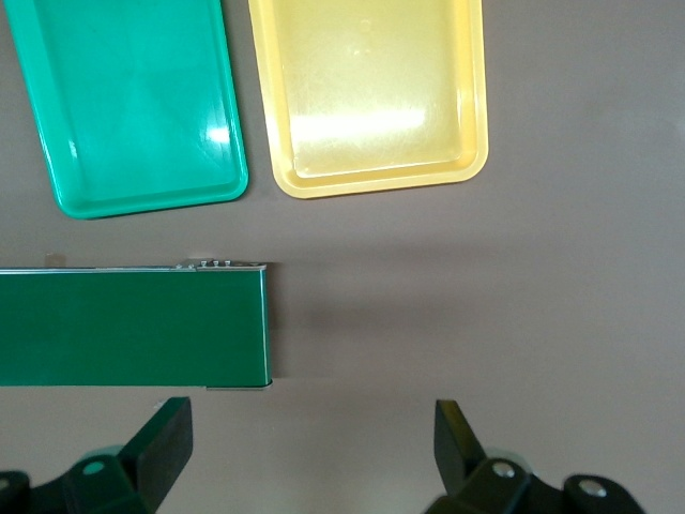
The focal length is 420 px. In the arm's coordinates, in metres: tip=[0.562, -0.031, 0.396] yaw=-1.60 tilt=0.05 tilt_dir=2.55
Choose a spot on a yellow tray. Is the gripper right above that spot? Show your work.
Yellow tray: at (375, 82)
Spot straight below the gripper: (342, 255)
Error right in the image: about 0.044 m
Error up in the image: about 0.217 m
Image right, in the arm's axes = (cos(yaw), sin(yaw)) = (cos(-1.60), sin(-1.60)) = (-0.029, -1.000)
Image up, in the arm's axes = (-sin(yaw), cos(yaw)) = (1.000, -0.029)
Move = error right * image right + error up * image up = 0.044 * (-0.029, -1.000) + 0.217 * (1.000, -0.029) = (0.216, -0.050) m
New position = tip + move = (0.562, -0.031) + (0.216, -0.050) = (0.778, -0.081) m
Length of the move = sqrt(0.216^2 + (-0.050)^2) = 0.222 m
Lined up (within 0.02 m)? 0.222 >= 0.02, so no
